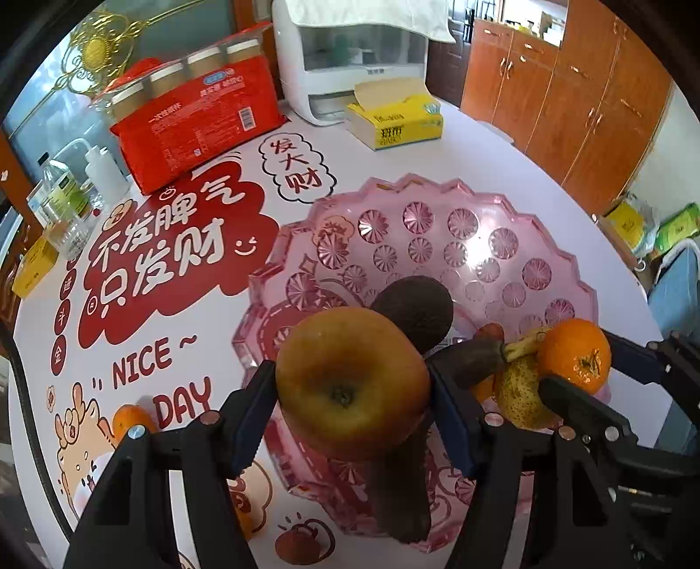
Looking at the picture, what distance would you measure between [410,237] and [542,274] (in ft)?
0.420

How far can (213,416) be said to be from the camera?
0.234ft

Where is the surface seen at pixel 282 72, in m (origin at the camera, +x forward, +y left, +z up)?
(0.347, 0.118, 0.403)

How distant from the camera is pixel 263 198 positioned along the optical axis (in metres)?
0.312

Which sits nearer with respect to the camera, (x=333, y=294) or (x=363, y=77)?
(x=333, y=294)

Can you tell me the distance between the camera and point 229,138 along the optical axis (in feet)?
1.194

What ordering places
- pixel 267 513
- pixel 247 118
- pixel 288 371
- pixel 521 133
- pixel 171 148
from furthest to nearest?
pixel 521 133
pixel 247 118
pixel 171 148
pixel 267 513
pixel 288 371

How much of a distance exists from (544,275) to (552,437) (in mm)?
181

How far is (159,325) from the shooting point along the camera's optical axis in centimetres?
23.0

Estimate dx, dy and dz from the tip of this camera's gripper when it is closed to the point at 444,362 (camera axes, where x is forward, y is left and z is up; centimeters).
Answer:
(1.5, -5.6, -0.3)

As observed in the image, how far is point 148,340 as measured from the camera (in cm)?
22.1

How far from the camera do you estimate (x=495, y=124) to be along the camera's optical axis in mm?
1426

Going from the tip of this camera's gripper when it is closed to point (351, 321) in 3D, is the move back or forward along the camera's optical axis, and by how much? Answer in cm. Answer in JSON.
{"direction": "back", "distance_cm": 3.6}

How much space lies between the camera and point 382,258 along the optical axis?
0.230m

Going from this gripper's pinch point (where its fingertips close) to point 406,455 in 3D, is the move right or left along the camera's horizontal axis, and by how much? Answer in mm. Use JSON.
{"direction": "right", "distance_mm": 29}

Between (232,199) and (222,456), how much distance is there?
1.082ft

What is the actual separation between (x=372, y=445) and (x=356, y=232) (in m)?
0.171

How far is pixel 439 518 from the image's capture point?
0.145 m

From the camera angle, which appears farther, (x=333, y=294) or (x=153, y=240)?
(x=153, y=240)

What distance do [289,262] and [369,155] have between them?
0.839 ft

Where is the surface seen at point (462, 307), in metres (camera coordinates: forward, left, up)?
(0.227, -0.102, -0.010)

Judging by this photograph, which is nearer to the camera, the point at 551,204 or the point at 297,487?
the point at 297,487

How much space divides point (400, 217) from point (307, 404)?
0.185 meters

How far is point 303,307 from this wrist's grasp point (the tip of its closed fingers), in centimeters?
7.3

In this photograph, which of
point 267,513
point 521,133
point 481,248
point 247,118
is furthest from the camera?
point 521,133

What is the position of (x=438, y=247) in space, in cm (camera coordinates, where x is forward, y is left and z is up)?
(23.4, -8.2, 4.5)

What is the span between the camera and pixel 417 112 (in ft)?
1.087
